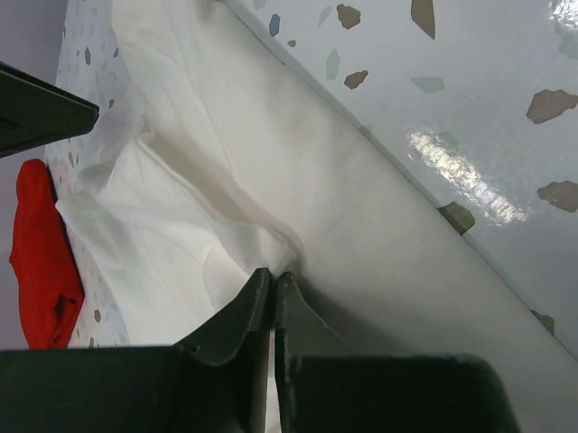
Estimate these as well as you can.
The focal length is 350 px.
Q1. Estimate how much forward motion is left before the fingertips come level with the white cloth located at (275, 161).
A1. 1.3 in

Q2. Is the gripper's aim off the white cloth located at (275, 161) by no more than 2 in? (yes/no)
A2. yes

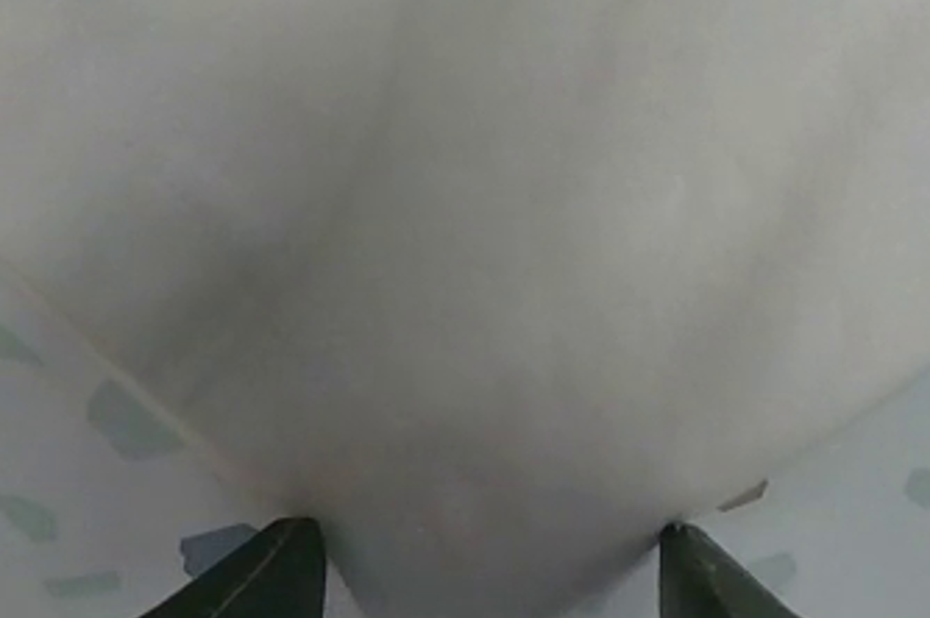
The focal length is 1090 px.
Q3. Estimate how much forward motion is left before the fingertips come level with the white cloth located at (519, 96).
A3. 1.1 in

Q4. Is the gripper's aim off the white cloth located at (519, 96) by no more than 0.9 in? (yes/no)
A4. no

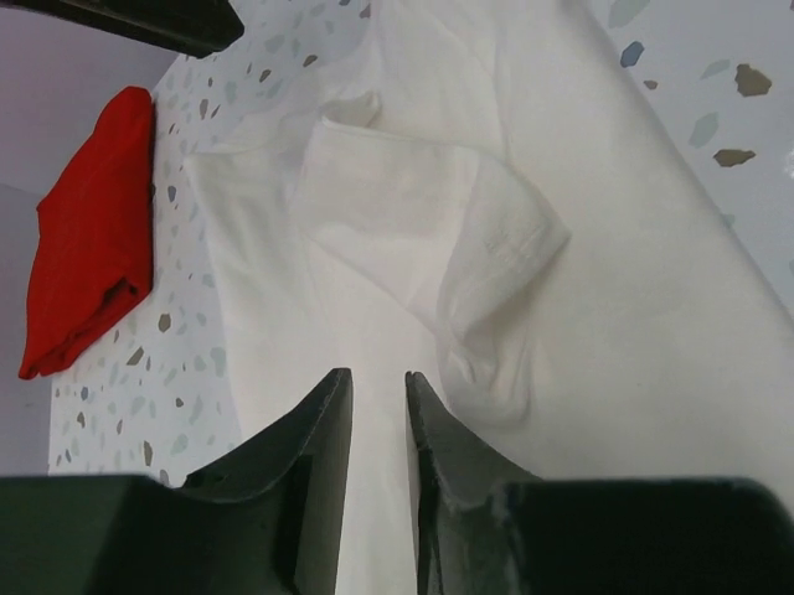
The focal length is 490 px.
Q5. Estimate how much forward motion is left before the fingertips come level with the white cloth located at (654, 337).
A5. 0.4 in

